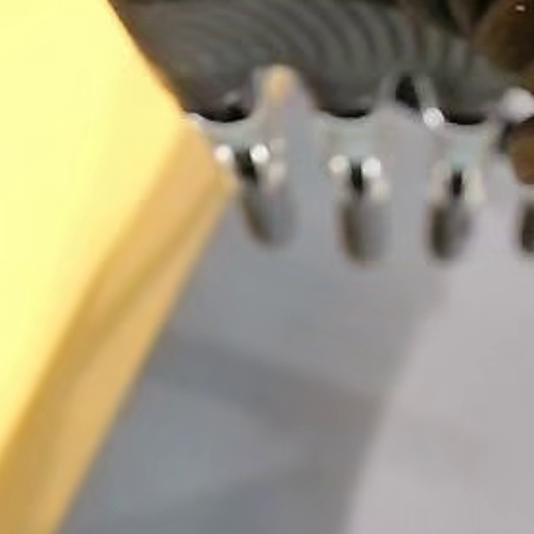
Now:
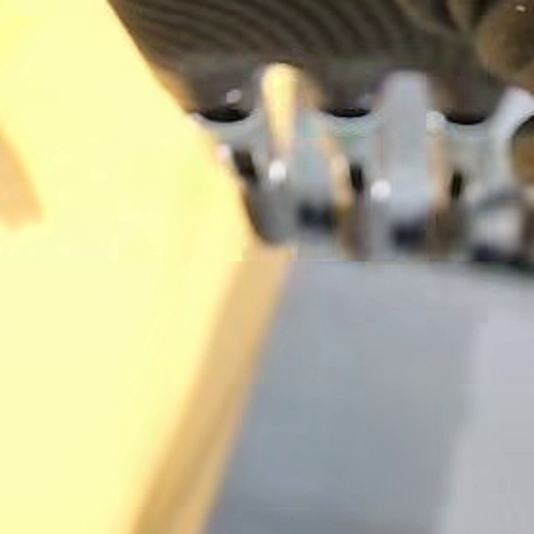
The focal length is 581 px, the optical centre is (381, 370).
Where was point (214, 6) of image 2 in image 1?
on the gripper
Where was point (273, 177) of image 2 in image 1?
on the gripper
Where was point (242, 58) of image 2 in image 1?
on the gripper
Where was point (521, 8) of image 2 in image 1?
on the gripper
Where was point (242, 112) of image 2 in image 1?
on the gripper
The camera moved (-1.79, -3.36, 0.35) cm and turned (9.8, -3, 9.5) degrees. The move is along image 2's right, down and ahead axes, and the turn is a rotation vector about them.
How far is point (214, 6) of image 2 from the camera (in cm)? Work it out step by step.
In image 1: it moves with the camera, so can't triangulate
Estimated depth ≈ 8.3 cm
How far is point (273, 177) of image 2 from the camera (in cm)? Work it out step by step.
In image 1: it moves with the camera, so can't triangulate
Estimated depth ≈ 13.6 cm
